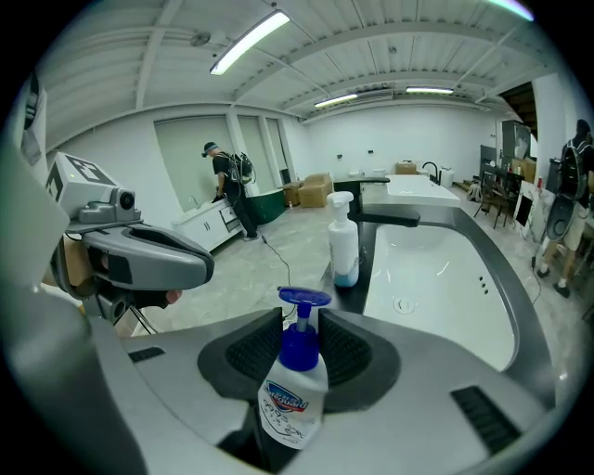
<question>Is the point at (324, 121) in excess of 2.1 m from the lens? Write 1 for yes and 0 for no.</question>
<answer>1</answer>
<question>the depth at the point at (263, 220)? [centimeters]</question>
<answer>289.7 cm, roughly.</answer>
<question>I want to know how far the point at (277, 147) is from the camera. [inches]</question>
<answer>I'd estimate 144.5 in.</answer>
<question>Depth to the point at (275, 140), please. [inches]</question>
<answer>140.3 in.</answer>
